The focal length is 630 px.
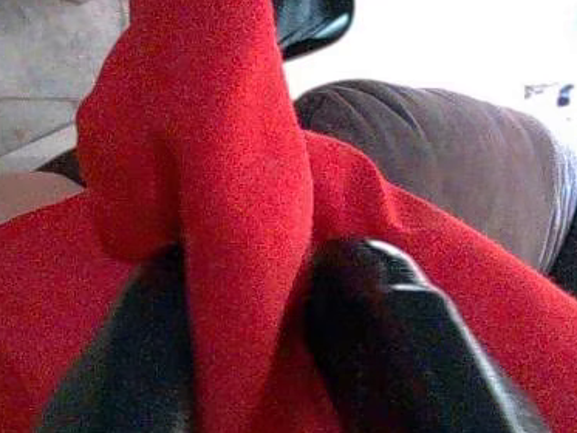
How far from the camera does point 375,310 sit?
2.76 inches

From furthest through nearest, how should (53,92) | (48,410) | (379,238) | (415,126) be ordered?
(53,92) > (415,126) > (379,238) > (48,410)

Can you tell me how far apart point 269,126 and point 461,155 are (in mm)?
349

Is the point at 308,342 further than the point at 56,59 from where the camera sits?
No

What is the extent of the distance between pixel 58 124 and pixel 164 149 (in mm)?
775

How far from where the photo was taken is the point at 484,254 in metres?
0.118

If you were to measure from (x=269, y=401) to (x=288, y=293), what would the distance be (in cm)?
1.4

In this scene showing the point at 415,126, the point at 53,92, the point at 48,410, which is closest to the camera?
the point at 48,410

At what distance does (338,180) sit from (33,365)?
63mm

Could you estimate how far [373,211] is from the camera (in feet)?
0.385

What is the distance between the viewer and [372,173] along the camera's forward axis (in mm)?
123

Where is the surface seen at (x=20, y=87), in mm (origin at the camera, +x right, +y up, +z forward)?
(-334, 162, 745)

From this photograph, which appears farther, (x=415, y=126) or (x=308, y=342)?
(x=415, y=126)

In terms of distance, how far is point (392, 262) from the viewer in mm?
79

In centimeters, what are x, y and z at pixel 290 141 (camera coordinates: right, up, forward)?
(0.0, 1.0, 8.3)

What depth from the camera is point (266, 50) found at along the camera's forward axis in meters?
0.080

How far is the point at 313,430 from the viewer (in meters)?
0.078

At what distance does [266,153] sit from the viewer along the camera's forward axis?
0.257 ft

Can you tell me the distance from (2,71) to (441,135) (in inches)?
22.19

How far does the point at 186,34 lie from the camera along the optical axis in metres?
0.077

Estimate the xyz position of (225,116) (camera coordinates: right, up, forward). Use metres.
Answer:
(-0.008, 0.012, 0.074)

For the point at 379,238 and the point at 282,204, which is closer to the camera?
the point at 282,204
